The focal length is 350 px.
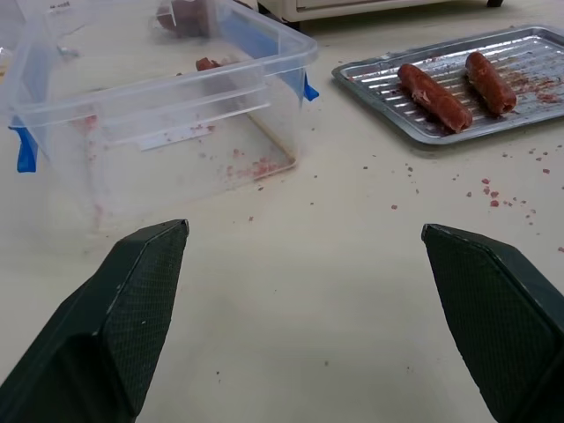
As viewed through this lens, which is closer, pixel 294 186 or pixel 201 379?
pixel 201 379

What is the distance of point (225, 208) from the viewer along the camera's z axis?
0.193m

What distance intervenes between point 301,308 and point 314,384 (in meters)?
0.029

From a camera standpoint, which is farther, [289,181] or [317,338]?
[289,181]

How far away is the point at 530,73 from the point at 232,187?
0.888ft

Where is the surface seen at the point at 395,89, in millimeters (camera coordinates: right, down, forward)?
(96, -104, 280)

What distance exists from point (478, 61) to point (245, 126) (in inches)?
7.85

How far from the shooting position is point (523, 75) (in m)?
0.278

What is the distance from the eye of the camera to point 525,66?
0.951ft

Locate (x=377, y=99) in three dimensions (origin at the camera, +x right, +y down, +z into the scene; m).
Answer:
(0.077, -0.091, 0.265)

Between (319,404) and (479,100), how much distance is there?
10.00 inches

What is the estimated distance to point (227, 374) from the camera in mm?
116

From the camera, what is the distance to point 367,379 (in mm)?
110

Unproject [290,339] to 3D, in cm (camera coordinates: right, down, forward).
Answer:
(0.4, 4.5, 12.4)

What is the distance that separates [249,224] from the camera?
0.181 m

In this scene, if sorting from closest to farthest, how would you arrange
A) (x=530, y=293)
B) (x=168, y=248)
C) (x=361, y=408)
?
(x=530, y=293) < (x=168, y=248) < (x=361, y=408)

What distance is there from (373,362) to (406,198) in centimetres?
9.9

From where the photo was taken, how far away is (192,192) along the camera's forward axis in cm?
20.2

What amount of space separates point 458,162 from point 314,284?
0.128m

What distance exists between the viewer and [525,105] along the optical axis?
241mm

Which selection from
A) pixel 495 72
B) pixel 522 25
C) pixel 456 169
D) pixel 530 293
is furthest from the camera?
pixel 522 25

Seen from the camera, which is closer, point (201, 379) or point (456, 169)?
point (201, 379)

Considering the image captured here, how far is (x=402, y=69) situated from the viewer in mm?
279
